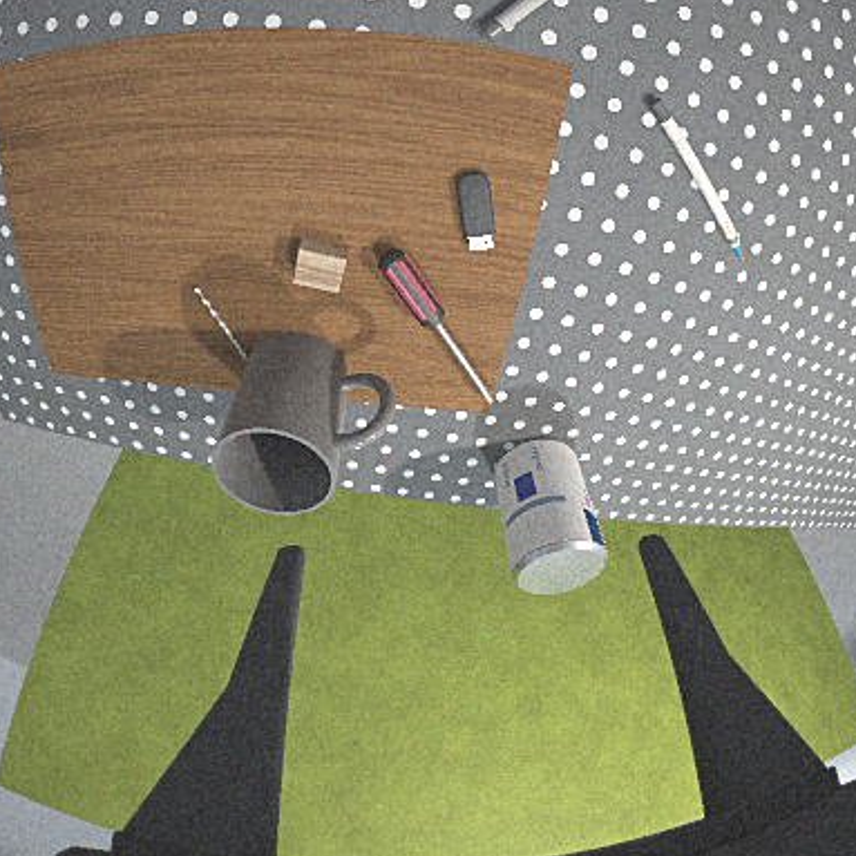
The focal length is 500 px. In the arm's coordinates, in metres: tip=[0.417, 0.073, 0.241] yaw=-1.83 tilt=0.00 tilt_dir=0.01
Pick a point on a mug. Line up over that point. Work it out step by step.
Mug: at (296, 405)
Spot straight below the gripper: (431, 217)
Error right in the image ≈ -0.079 m
Error up in the image ≈ -0.084 m
Image right, in the arm's axes = (cos(yaw), sin(yaw)) = (cos(-1.83), sin(-1.83)) = (-0.256, -0.967)
Image up, in the arm's axes = (-sin(yaw), cos(yaw)) = (0.967, -0.256)
Move = error right × image right + error up × image up = -0.079 × (-0.256, -0.967) + (-0.084) × (0.967, -0.256) = (-0.061, 0.098) m
Target = tip + move = (0.417, 0.073) + (-0.061, 0.098) = (0.356, 0.171) m
Length of the move = √((-0.061)² + 0.098²) = 0.115 m
Lined up already (within 0.02 m)? 0.115 ≥ 0.02, so no
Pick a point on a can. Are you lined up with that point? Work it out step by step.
Can: at (548, 519)
Spot straight below the gripper: (431, 217)
Error right in the image ≈ 0.086 m
Error up in the image ≈ -0.184 m
Image right, in the arm's axes = (cos(yaw), sin(yaw)) = (cos(-1.83), sin(-1.83)) = (-0.256, -0.967)
Image up, in the arm's axes = (-sin(yaw), cos(yaw)) = (0.967, -0.256)
Move = error right × image right + error up × image up = 0.086 × (-0.256, -0.967) + (-0.184) × (0.967, -0.256) = (-0.200, -0.036) m
Target = tip + move = (0.417, 0.073) + (-0.200, -0.036) = (0.217, 0.037) m
Length of the move = √((-0.200)² + (-0.036)²) = 0.203 m
Lined up (within 0.02 m)? 0.203 ≥ 0.02, so no
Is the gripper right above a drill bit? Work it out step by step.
Drill bit: at (222, 325)
Spot straight below the gripper: (431, 217)
Error right in the image ≈ -0.143 m
Error up in the image ≈ -0.072 m
Image right, in the arm's axes = (cos(yaw), sin(yaw)) = (cos(-1.83), sin(-1.83)) = (-0.256, -0.967)
Image up, in the arm's axes = (-sin(yaw), cos(yaw)) = (0.967, -0.256)
Move = error right × image right + error up × image up = -0.143 × (-0.256, -0.967) + (-0.072) × (0.967, -0.256) = (-0.033, 0.157) m
Target = tip + move = (0.417, 0.073) + (-0.033, 0.157) = (0.384, 0.230) m
Length of the move = √((-0.033)² + 0.157²) = 0.160 m
Lined up (within 0.02 m)? 0.160 ≥ 0.02, so no
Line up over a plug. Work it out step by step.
Plug: at (477, 211)
Spot straight below the gripper: (431, 217)
Error right in the image ≈ 0.026 m
Error up in the image ≈ 0.007 m
Image right, in the arm's axes = (cos(yaw), sin(yaw)) = (cos(-1.83), sin(-1.83)) = (-0.256, -0.967)
Image up, in the arm's axes = (-sin(yaw), cos(yaw)) = (0.967, -0.256)
Move = error right × image right + error up × image up = 0.026 × (-0.256, -0.967) + 0.007 × (0.967, -0.256) = (0.000, -0.027) m
Target = tip + move = (0.417, 0.073) + (0.000, -0.027) = (0.417, 0.046) m
Length of the move = √(0.000² + (-0.027)²) = 0.027 m
Lined up already (within 0.02 m)? 0.027 ≥ 0.02, so no
